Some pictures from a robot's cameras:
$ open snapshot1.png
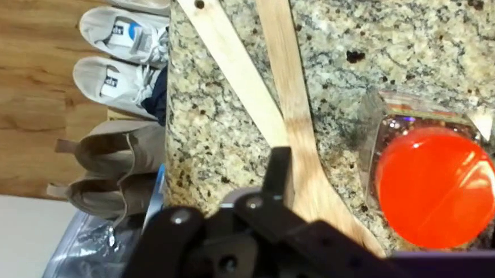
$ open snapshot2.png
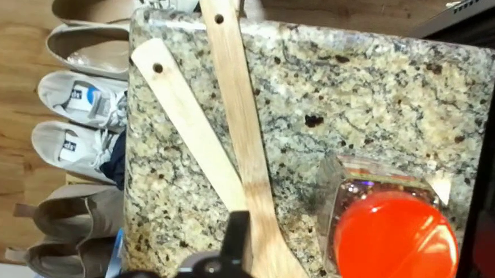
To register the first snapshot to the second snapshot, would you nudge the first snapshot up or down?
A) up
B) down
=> B
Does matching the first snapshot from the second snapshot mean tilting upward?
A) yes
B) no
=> B
